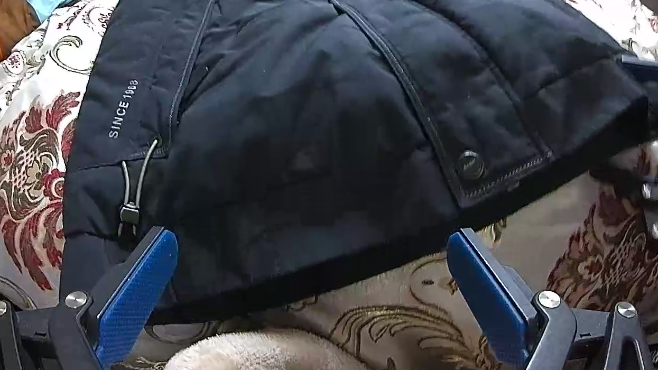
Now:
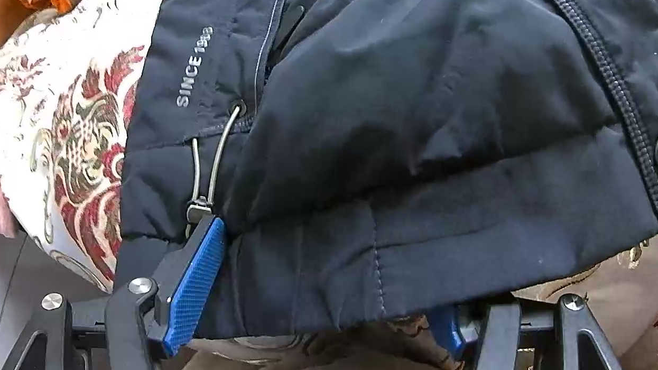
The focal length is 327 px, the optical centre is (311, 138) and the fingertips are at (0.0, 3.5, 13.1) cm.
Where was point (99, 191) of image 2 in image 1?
[39, 207]
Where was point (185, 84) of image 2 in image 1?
[116, 121]
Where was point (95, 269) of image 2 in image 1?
[30, 283]
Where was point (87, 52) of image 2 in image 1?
[31, 92]
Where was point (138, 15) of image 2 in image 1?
[75, 66]
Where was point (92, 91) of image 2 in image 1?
[34, 127]
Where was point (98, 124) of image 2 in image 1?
[39, 153]
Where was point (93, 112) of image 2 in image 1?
[35, 144]
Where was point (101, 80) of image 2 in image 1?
[43, 117]
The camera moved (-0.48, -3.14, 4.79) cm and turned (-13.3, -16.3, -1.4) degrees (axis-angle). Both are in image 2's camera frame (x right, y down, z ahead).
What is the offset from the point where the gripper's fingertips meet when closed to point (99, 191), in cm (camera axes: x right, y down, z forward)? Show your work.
Same point in image 1: (39, 207)
Lens distortion: too large to triangulate
Depth ≈ 16.3 cm
Right of the camera ≈ -12.6 cm
Down from the camera ≈ 3.2 cm
From the fingertips = (right, down, depth) − fingertips = (-12.6, 3.2, 16.3) − (0.0, 3.5, 13.1) = (-12.6, -0.3, 3.2) cm
Between the fingers? no
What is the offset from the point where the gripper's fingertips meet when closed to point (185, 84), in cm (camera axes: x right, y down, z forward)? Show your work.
Same point in image 1: (116, 121)
Lens distortion: too large to triangulate
Depth ≈ 16.2 cm
Right of the camera ≈ -6.6 cm
Down from the camera ≈ -2.8 cm
From the fingertips = (right, down, depth) − fingertips = (-6.6, -2.8, 16.2) − (0.0, 3.5, 13.1) = (-6.6, -6.3, 3.1) cm
Between the fingers? no
